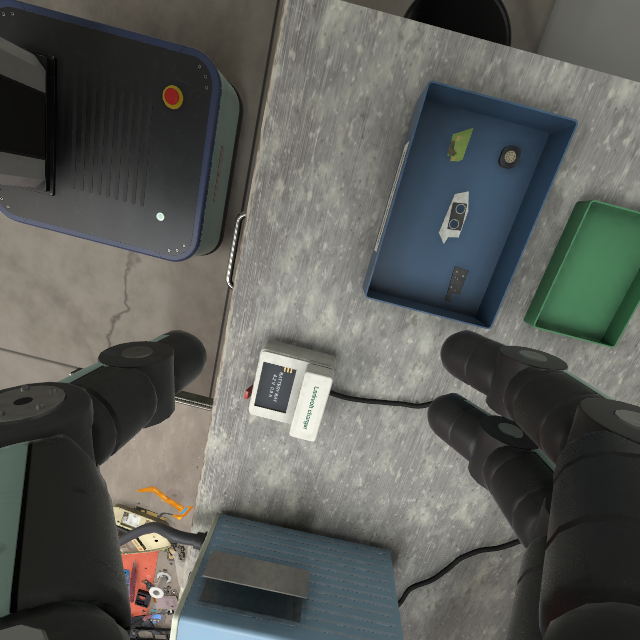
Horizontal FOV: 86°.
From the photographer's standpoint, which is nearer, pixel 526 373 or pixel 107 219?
pixel 526 373

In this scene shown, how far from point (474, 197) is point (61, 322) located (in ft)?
4.690

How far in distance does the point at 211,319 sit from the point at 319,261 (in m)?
0.927

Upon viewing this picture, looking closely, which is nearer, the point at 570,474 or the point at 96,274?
the point at 570,474

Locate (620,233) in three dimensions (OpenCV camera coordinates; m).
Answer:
(0.301, -0.087, 0.341)

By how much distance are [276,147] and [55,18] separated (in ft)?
2.754

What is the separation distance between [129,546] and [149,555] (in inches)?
1.74

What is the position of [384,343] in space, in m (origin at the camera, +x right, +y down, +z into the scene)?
(0.074, 0.027, 0.390)

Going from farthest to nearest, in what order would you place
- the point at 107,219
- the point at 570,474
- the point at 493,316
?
the point at 107,219 → the point at 493,316 → the point at 570,474

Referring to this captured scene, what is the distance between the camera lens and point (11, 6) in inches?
29.41

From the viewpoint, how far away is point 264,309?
386 millimetres

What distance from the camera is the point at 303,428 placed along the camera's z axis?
14.29 inches

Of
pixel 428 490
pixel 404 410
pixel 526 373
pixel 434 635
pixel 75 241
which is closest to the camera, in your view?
pixel 526 373

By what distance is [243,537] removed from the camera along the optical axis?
1.443ft

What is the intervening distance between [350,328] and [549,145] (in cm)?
25.7

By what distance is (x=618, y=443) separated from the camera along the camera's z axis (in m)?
0.071

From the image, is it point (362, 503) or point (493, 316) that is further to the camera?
point (362, 503)

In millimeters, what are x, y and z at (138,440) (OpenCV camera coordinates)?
(-307, 204, 574)

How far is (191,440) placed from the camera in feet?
1.865

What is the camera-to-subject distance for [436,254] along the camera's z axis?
0.356 metres

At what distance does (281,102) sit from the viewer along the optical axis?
0.325 metres

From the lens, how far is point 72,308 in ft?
4.018

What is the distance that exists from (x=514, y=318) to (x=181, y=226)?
78.4 centimetres
